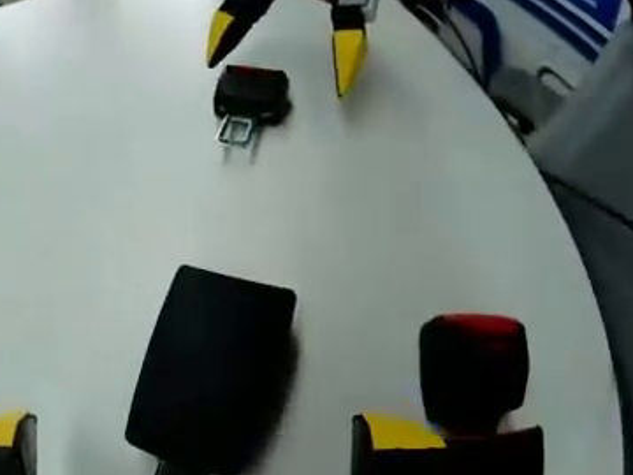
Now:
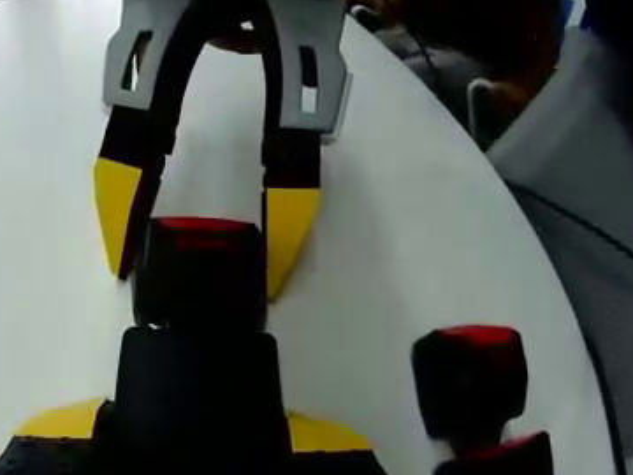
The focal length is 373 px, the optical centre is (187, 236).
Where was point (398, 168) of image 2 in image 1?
[433, 160]
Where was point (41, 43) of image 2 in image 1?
[98, 36]
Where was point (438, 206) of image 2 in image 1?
[469, 200]
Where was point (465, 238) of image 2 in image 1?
[492, 232]
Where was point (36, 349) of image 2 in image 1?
[91, 314]
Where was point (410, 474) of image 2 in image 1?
hidden
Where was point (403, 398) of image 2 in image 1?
[411, 379]
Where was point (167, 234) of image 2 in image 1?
moved
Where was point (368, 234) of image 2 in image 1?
[395, 224]
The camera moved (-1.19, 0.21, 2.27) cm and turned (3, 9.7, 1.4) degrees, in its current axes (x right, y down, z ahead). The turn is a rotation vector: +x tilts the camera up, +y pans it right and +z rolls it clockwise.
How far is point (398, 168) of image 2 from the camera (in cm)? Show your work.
In image 1: (433, 160)
Lens distortion: too large to triangulate
Estimated depth ≈ 22.3 cm
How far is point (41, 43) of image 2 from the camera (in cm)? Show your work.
In image 1: (98, 36)
Lens distortion: too large to triangulate
Estimated depth ≈ 35.5 cm
